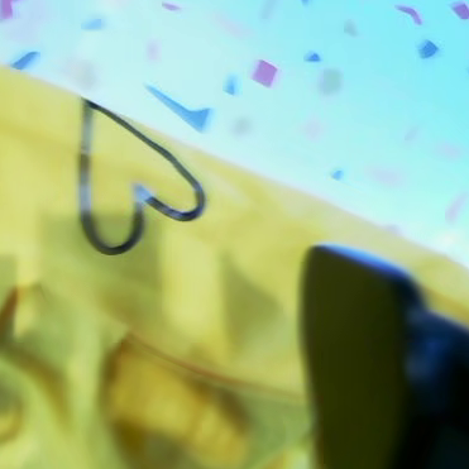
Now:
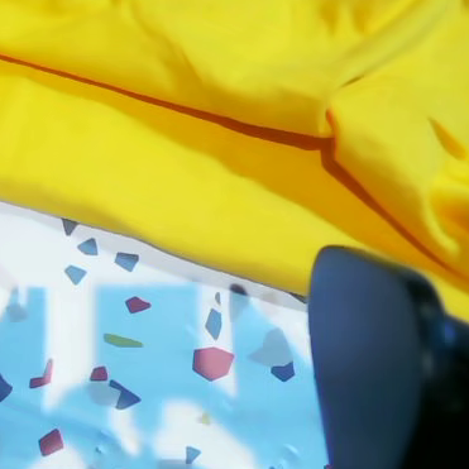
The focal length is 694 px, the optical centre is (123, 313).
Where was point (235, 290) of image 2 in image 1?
out of view
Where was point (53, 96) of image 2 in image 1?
out of view
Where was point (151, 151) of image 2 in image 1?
out of view
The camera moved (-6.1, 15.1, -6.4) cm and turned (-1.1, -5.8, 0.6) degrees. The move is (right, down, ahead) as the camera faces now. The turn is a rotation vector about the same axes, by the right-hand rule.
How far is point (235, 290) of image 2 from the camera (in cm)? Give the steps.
Same point in image 1: out of view, so can't triangulate
Estimated depth ~ 25.7 cm
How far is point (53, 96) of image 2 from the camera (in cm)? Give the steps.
Same point in image 1: out of view, so can't triangulate
Estimated depth ~ 24.6 cm
